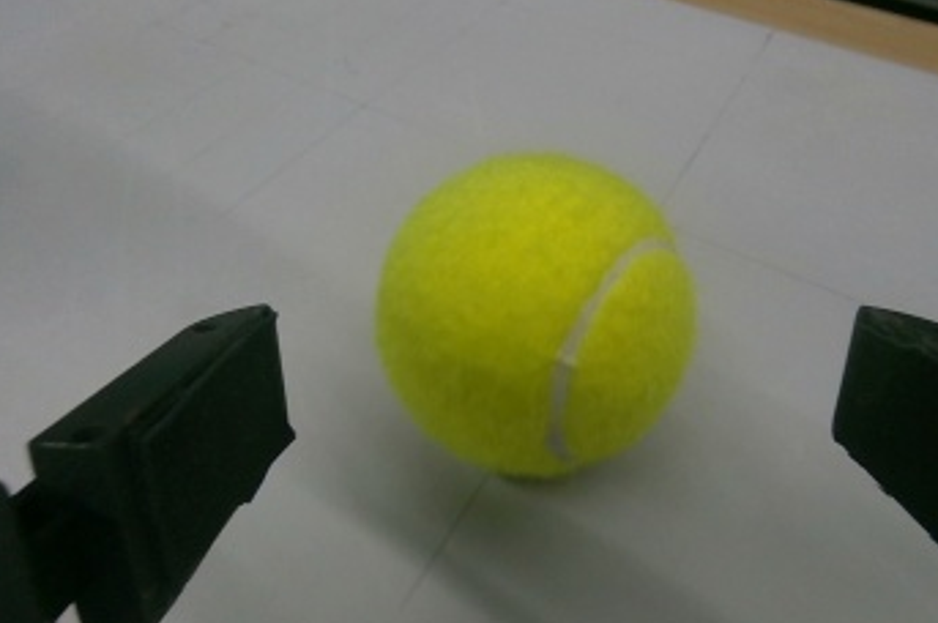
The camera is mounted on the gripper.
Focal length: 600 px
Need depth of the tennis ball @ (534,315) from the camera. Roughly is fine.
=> 10 centimeters
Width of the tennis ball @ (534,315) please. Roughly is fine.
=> 6 centimeters
